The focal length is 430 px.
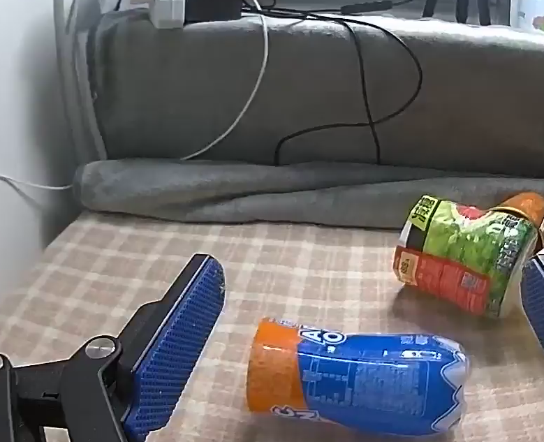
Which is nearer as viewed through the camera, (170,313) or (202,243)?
(170,313)

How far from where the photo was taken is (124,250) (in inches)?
16.20

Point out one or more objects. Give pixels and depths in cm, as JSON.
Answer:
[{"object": "checked worktop", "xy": [116, 271], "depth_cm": 38.6}]

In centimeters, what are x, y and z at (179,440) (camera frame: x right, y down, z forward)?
(-6.4, 13.9, 24.3)

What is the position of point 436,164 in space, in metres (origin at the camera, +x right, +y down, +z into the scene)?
(0.170, -0.057, 0.422)

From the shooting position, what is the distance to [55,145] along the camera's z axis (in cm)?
48.2

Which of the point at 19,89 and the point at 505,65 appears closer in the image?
the point at 505,65

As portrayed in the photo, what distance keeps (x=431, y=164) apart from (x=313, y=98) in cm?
14.1

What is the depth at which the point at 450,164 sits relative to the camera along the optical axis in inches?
16.47

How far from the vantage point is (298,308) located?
343 mm

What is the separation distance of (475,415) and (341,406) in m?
0.097

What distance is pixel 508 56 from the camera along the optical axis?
0.348m

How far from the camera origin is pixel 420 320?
320mm

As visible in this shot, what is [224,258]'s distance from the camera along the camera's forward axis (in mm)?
399

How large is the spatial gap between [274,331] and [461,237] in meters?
0.151

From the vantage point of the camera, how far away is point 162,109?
1.497ft

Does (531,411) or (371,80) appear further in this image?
(371,80)

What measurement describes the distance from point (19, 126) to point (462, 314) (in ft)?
1.565
